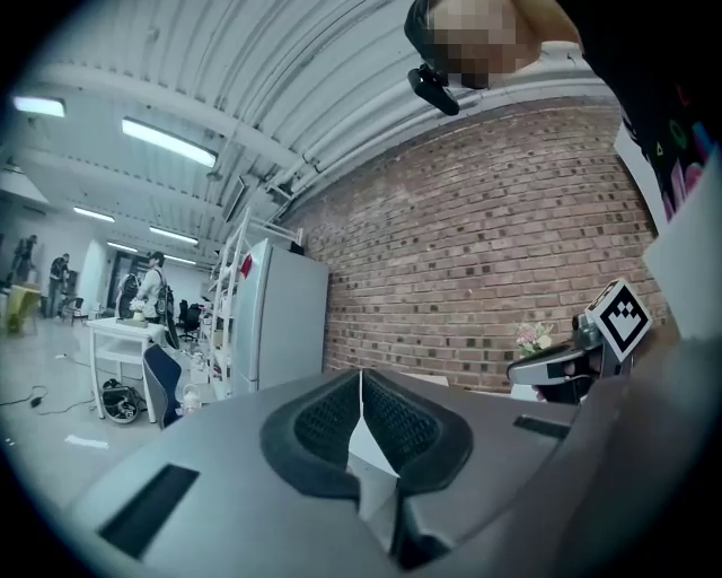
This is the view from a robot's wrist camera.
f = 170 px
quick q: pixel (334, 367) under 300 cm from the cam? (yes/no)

Yes.

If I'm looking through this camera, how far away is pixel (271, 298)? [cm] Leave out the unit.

99.8

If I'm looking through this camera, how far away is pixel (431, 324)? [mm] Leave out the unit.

885

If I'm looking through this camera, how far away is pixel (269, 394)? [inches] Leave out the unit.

2.7

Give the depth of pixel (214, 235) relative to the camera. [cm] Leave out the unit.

353.4

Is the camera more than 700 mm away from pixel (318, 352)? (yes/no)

Yes.

